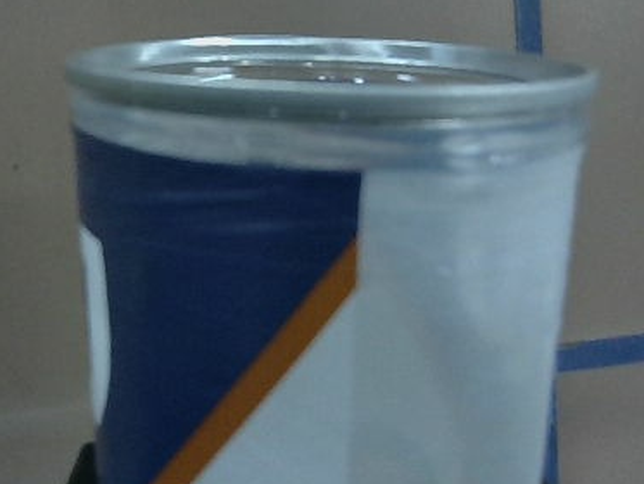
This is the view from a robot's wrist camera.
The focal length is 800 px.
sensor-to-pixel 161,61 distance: 142 millimetres.
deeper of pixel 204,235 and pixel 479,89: Pixel 479,89.
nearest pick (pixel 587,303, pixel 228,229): Pixel 228,229.
